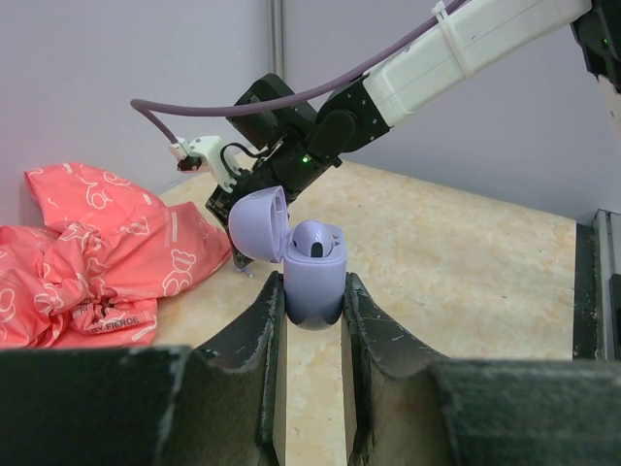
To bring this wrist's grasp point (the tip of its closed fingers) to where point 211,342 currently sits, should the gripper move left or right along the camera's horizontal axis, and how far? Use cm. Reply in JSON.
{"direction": "left", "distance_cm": 2.4}

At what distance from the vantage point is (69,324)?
0.424 m

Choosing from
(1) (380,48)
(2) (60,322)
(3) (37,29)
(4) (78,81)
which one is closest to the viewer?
(2) (60,322)

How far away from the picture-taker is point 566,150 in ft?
2.247

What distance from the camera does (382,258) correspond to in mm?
581

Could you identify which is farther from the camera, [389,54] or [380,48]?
[380,48]

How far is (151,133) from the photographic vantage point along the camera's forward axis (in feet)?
2.238

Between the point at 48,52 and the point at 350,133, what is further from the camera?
the point at 48,52

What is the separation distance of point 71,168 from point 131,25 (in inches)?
9.54

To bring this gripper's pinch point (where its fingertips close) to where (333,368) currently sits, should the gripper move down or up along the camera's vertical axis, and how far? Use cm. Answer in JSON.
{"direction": "down", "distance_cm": 13.1}

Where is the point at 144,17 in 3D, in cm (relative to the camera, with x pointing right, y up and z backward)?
(-27.3, 34.4, -59.8)

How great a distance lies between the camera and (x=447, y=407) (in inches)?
1.55

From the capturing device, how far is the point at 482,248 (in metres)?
0.610

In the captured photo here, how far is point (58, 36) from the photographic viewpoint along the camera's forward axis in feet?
1.663

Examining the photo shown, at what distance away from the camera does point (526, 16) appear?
0.292 metres

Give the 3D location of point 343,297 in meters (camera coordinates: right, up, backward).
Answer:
(0.009, -0.020, -0.120)

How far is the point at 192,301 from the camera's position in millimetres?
499

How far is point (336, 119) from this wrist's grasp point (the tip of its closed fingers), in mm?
246

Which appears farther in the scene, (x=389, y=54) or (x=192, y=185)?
(x=192, y=185)

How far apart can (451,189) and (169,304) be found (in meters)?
0.572

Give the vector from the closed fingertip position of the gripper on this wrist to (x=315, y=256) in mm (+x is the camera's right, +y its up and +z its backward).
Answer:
(-1, 12, 35)

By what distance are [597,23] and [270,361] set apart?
0.367 metres

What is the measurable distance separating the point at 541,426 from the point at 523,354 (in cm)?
48.5

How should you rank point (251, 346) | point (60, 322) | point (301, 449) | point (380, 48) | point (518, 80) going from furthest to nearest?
point (380, 48), point (518, 80), point (60, 322), point (301, 449), point (251, 346)

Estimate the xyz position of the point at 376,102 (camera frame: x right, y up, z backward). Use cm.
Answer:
(5.7, 12.2, -35.3)

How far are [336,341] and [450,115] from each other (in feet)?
1.763

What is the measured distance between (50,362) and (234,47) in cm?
86.2
